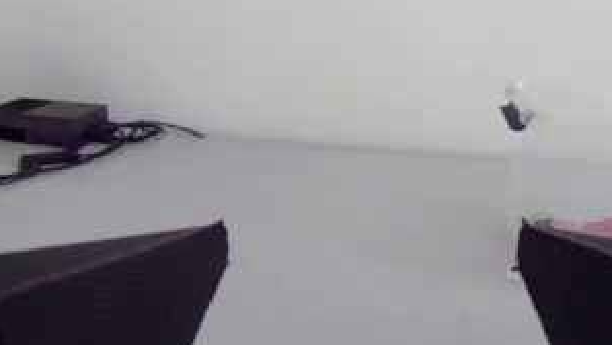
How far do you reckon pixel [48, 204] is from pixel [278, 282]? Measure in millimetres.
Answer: 341 millimetres
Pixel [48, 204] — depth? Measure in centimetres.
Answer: 55.1 centimetres
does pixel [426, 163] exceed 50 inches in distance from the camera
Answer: Nope
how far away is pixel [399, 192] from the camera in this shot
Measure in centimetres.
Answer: 63.6 centimetres
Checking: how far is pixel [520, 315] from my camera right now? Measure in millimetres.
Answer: 371 millimetres
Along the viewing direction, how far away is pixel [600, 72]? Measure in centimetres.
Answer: 69.3 centimetres
